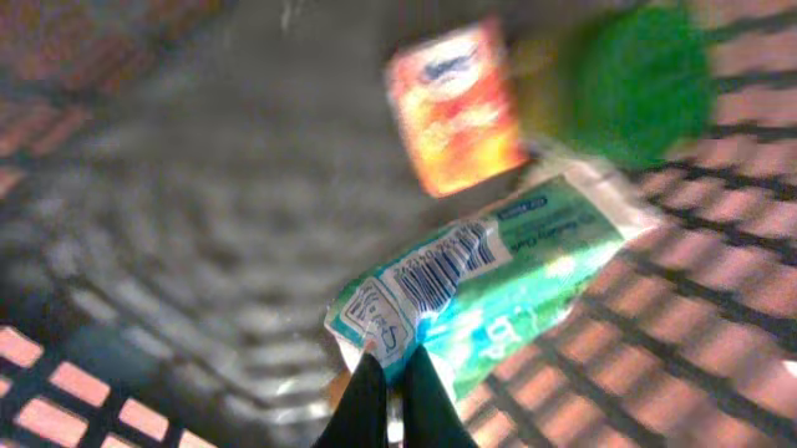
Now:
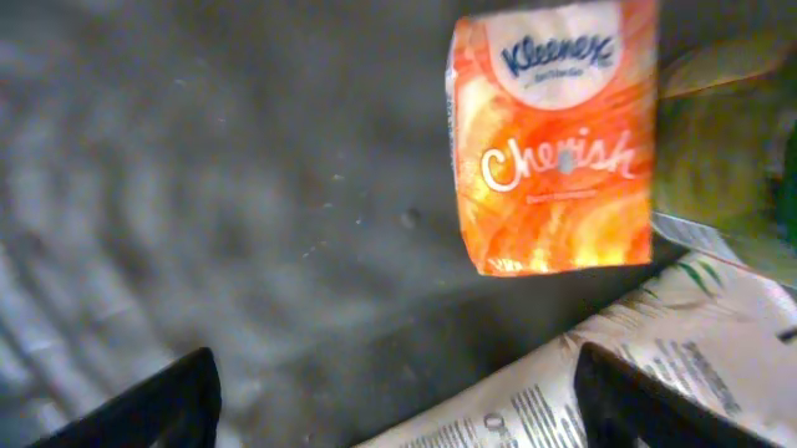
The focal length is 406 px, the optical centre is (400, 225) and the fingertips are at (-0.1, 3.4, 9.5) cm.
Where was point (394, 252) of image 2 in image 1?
[383, 200]
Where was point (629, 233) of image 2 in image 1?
[503, 152]
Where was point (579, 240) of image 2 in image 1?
[481, 162]
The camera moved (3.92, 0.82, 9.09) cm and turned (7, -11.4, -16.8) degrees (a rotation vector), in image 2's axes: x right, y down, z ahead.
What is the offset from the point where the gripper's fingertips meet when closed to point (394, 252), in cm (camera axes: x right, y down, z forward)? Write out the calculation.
Same point in image 1: (383, 200)
Lens distortion: small
With the camera's turn undone = (383, 200) rotated by (-7, 11.4, 16.8) degrees = (464, 257)
Disparity in x = 464 - 394 = 70 px
Pixels from centre = 464 - 400 = 64 px
Depth = (focal length * move right - pixels from centre * move ahead) / disparity = (406 * 3.92 - 64 * 9.09) / 70 = (1591.52 - 581.76) / 70 = 1009.76 / 70 = 14.4 cm
Right of the camera = (x - centre x) * depth / focal length = (394 - 400) * 14.4 / 406 = -0.2 cm
Down from the camera = (y - centre y) * depth / focal length = (252 - 225) * 14.4 / 406 = 1.0 cm
From the fingertips = (right, down, depth) - fingertips = (-0.2, 1.0, 14.4) - (-0.1, 3.4, 9.5) = (-0.1, -2.4, 4.9) cm
Between the fingers? no
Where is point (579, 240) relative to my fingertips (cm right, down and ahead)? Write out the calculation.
Same point in image 1: (481, 162)
Lens distortion: small
With the camera's turn undone = (481, 162) rotated by (-7, 11.4, 16.8) degrees = (576, 249)
Disparity in y = 249 - 240 = 9 px, too small to triangulate
Depth by eye ~ 11.2 cm
Right of the camera = (x - centre x) * depth / focal length = (579 - 400) * 11.2 / 406 = 4.9 cm
Down from the camera = (y - centre y) * depth / focal length = (240 - 225) * 11.2 / 406 = 0.4 cm
From the fingertips = (right, down, depth) - fingertips = (4.9, 0.4, 11.2) - (-0.1, 3.4, 9.5) = (5.0, -3.0, 1.7) cm
Between the fingers? no
